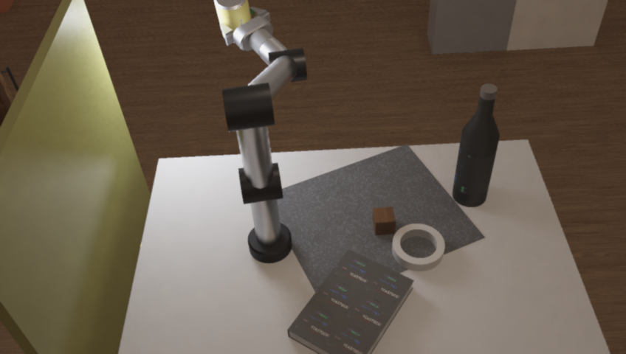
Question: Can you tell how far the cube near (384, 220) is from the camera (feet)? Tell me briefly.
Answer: The depth at the cube near (384, 220) is 4.4 ft.

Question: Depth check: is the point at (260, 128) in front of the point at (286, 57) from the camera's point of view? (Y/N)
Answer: Y

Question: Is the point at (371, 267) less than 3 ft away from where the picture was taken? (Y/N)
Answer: N

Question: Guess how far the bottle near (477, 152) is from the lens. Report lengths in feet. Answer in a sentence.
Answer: The distance from the camera to the bottle near (477, 152) is 4.2 ft.

